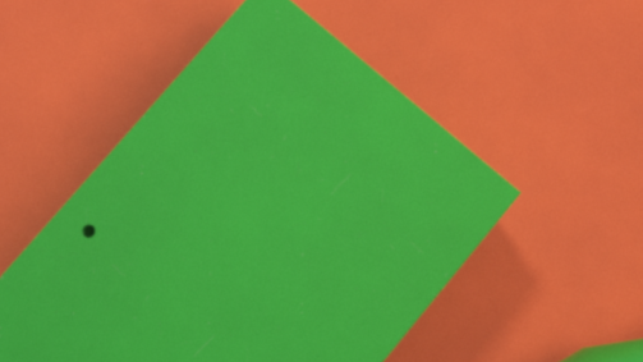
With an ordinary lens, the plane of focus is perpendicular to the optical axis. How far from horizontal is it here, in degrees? About 8°
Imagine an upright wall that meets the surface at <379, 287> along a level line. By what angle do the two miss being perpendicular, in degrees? About 0°
